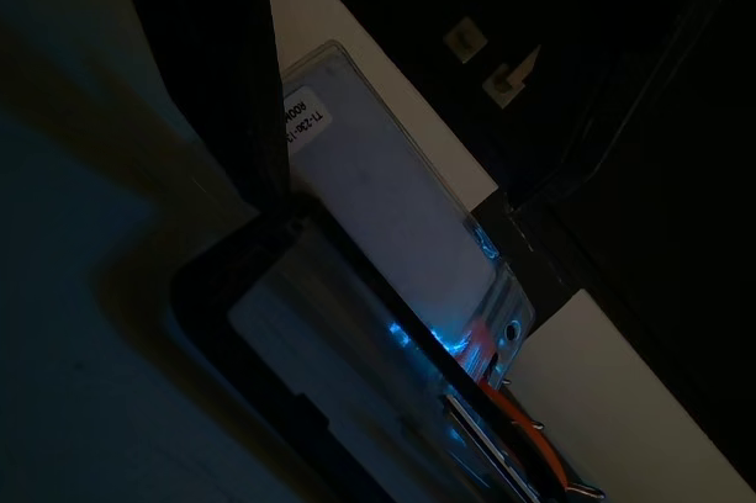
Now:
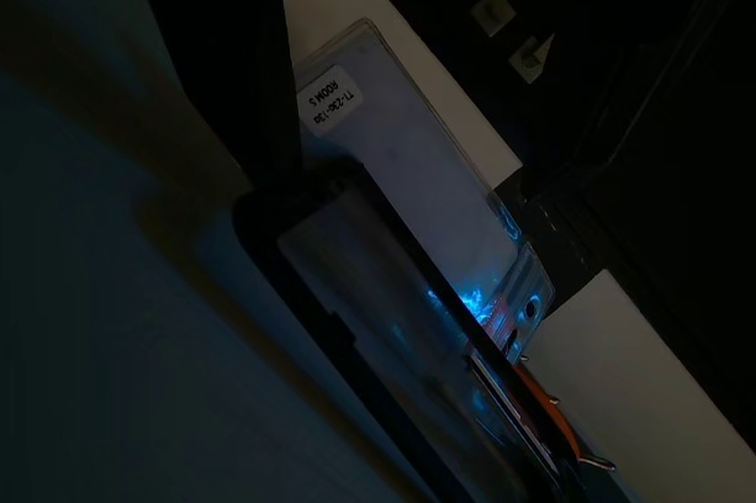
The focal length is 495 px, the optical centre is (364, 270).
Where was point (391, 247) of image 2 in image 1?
[357, 289]
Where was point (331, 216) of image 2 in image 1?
[294, 261]
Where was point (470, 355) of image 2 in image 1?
[446, 395]
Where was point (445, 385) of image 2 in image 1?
[416, 429]
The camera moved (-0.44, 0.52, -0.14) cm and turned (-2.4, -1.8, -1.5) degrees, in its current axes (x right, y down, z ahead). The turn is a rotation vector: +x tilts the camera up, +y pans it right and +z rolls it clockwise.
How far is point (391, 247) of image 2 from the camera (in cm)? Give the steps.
Same point in image 1: (357, 289)
Lens distortion: small
Corrected for the turn = (357, 289) rotated by (2.4, 1.8, 1.5) degrees = (372, 268)
Disparity in y = 268 - 247 = 21 px
Pixels from centre = 268 - 270 = -2 px
Depth = (focal length * move down - pixels from centre * move ahead) / disparity = (495 * 0.52 - (-2) * (-0.14)) / 21 = (257.4 - 0.28) / 21 = 257.12 / 21 = 12.2 cm
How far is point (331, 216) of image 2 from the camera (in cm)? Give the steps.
Same point in image 1: (294, 261)
Lens distortion: small
Corrected for the turn = (294, 261) rotated by (2.4, 1.8, 1.5) degrees = (310, 239)
Disparity in y = 239 - 216 = 23 px
Pixels from centre = 239 - 270 = -31 px
Depth = (focal length * move down - pixels from centre * move ahead) / disparity = (495 * 0.52 - (-31) * (-0.14)) / 23 = (257.4 - 4.34) / 23 = 253.06 / 23 = 11.0 cm
